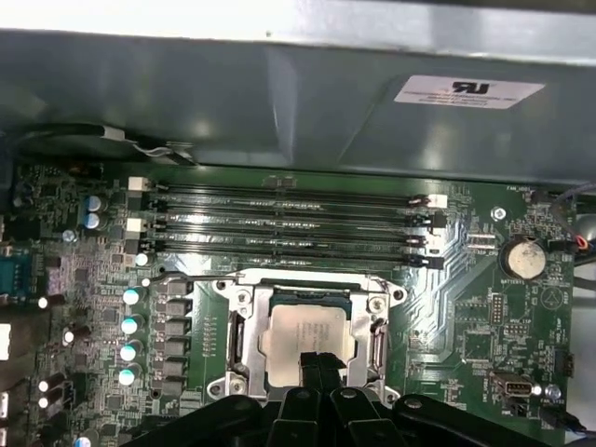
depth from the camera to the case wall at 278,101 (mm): 103
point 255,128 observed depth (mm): 134
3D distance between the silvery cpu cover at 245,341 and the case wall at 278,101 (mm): 128
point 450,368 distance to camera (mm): 196
